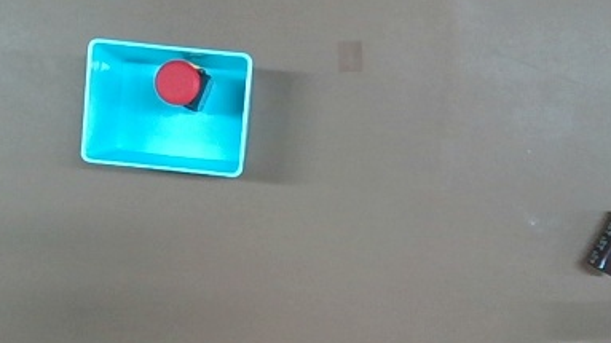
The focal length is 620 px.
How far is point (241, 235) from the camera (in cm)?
62.4
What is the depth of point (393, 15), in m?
0.602
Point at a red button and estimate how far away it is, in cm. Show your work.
Location: (176, 82)
Endpoints: (157, 72), (200, 93)
Apparent span = √((200 - 157)² + (93 - 72)²) = 48 px
True span ≈ 4.0 cm
Depth = focal length · true span / apparent span = 620 · 4.0 / 48 = 51.7 cm
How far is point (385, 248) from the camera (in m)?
0.624
